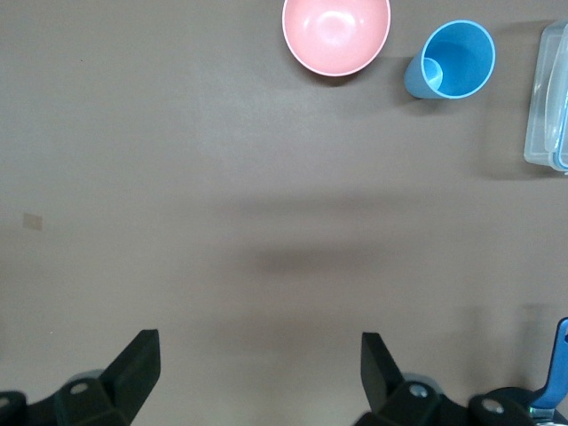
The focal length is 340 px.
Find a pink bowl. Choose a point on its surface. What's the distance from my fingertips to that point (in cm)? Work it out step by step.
Where the fingertips would meet: at (263, 339), depth ≈ 16.4 cm
Pink bowl: at (334, 35), depth ≈ 46.7 cm
Ahead = object depth − fingertip depth = 46.7 − 16.4 = 30.3 cm
Right of the fingertips ≈ 7.6 cm
Down from the fingertips ≈ -30.4 cm
Total distance = √(ahead² + right² + down²) = √(30.3² + 7.6² + (-30.4)²) = 43.6 cm
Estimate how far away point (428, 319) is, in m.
0.56
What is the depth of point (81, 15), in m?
0.48
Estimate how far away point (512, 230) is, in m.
0.53
